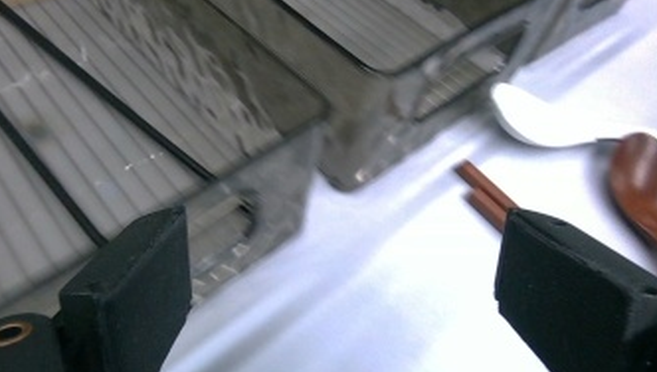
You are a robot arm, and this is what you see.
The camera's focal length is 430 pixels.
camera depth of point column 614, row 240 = 9 inches
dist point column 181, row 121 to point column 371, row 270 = 5 inches
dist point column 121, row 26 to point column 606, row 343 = 11 inches
